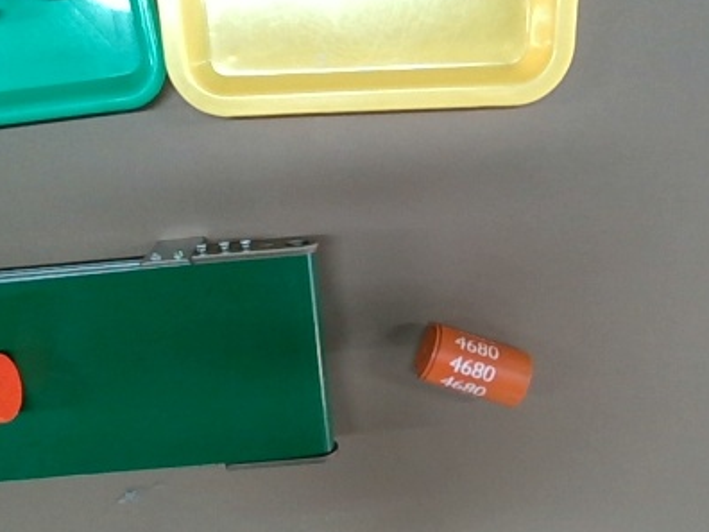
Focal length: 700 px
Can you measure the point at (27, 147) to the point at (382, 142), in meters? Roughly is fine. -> 0.25 m
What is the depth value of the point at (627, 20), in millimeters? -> 487 mm
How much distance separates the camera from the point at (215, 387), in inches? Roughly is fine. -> 19 in
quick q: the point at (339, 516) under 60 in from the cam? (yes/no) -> yes
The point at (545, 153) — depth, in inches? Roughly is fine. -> 20 in
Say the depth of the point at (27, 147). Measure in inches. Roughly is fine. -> 20 in
